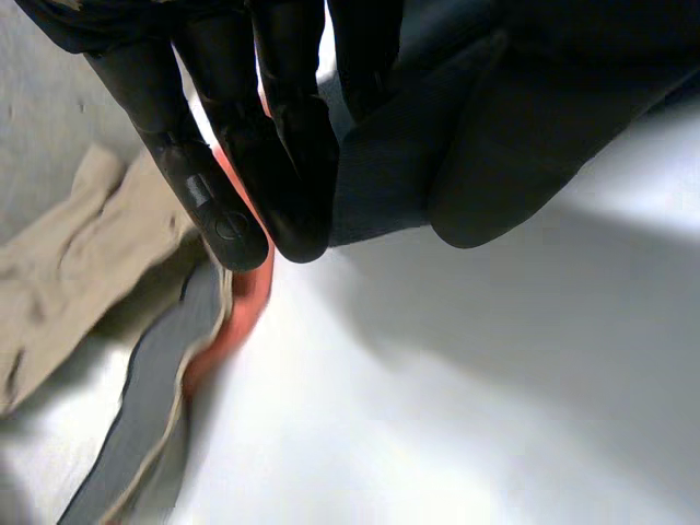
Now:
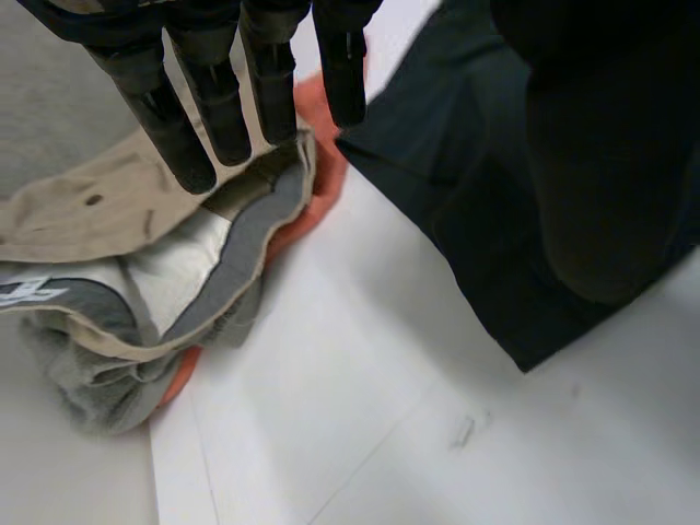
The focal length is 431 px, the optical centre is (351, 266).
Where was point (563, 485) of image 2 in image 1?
out of view
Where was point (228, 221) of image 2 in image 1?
[129, 349]
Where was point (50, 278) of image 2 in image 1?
out of view
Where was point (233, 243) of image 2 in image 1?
[137, 382]
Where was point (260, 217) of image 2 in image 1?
[170, 339]
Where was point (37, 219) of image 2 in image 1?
out of view
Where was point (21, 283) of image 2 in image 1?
out of view
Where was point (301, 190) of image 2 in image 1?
[219, 296]
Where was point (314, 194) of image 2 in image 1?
[237, 295]
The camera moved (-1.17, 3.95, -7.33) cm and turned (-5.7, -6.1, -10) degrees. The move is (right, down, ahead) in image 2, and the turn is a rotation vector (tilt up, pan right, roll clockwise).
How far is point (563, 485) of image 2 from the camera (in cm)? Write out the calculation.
In image 1: out of view, so can't triangulate
Estimated depth ≈ 16.7 cm
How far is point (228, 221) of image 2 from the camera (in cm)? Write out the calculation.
In image 1: (129, 349)
Lens distortion: small
Without the rotation = (129, 349) rotated by (5.7, 6.1, 10) degrees = (179, 269)
Parallax in x = 179 - 228 = -49 px
Pixels from centre = 179 - 351 = -172 px
Depth = (focal length * move right - pixels from centre * move ahead) / parallax = (431 * (-1.17) - (-172) * (-7.33)) / (-49) = (-504.27 - 1260.76) / (-49) = -1765.03 / (-49) = 36.0 cm
